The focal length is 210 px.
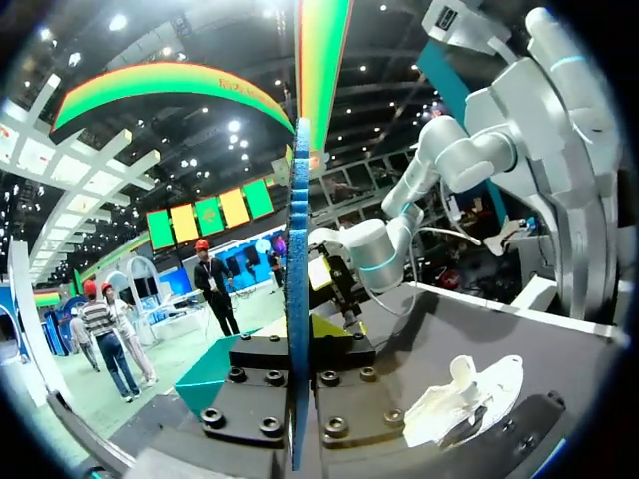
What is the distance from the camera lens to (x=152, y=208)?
229.19 inches

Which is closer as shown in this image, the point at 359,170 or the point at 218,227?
the point at 359,170

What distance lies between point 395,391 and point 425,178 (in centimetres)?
51.7

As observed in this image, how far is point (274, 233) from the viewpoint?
7056 millimetres

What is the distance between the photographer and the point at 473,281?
73.71 inches

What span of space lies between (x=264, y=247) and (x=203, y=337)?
146.12 inches

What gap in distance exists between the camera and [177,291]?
18.586ft

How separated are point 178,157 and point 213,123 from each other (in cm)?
143.3

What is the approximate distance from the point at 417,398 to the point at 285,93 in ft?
19.75

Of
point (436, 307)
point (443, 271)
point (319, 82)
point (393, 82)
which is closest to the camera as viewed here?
point (436, 307)

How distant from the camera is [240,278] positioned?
268.64 inches

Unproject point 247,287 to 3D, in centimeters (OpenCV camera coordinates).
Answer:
(-221.0, 165.6, 679.4)

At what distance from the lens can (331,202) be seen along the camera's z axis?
2427mm

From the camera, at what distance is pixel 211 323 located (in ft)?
15.67

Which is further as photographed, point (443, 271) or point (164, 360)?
point (164, 360)

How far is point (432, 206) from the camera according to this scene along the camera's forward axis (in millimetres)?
2509

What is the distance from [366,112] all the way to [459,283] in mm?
6041

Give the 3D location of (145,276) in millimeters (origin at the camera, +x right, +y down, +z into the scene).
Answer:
(-5032, 1145, 4826)

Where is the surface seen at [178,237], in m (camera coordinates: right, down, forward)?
(-4.456, -0.064, 6.018)

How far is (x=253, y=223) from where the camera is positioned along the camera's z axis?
7.02 metres

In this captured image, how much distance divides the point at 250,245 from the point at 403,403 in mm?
7051

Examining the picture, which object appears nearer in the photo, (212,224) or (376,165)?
(376,165)

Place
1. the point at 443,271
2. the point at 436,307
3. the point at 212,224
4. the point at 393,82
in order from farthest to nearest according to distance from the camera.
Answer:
the point at 212,224 → the point at 393,82 → the point at 443,271 → the point at 436,307
